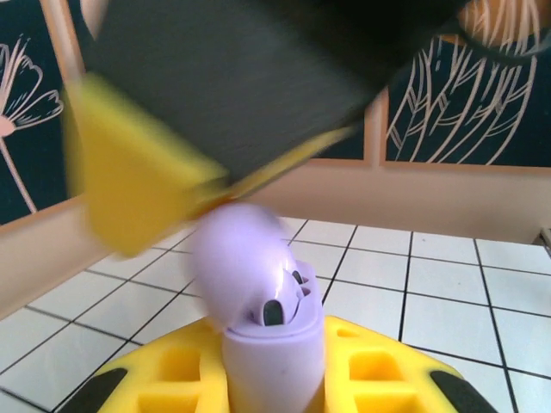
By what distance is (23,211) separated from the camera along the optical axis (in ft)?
1.653

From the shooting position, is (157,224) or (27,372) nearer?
(157,224)

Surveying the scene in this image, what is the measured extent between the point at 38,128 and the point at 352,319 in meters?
0.532

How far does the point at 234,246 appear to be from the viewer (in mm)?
63

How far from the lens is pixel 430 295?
450 mm

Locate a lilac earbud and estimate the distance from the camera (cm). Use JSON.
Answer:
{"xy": [284, 301], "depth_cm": 6.2}

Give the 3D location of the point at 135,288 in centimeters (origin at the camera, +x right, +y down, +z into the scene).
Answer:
(-20.8, 12.1, 51.0)

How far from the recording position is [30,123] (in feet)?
1.648

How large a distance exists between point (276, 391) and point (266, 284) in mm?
19

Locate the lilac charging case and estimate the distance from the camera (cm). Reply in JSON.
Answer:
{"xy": [271, 366], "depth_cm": 5.8}

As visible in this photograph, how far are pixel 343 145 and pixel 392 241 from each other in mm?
221

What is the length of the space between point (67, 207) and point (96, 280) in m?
0.136

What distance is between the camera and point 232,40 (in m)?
0.061

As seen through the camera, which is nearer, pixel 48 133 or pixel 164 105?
pixel 164 105

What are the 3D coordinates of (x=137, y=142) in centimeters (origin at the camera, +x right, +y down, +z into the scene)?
(-2.5, -1.2, 6.2)

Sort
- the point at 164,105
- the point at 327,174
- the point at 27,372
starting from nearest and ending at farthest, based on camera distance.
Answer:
the point at 164,105
the point at 27,372
the point at 327,174

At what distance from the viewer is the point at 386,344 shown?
0.073 m

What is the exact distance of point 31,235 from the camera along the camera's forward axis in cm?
51.7

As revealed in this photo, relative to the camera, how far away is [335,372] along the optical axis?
0.064 m
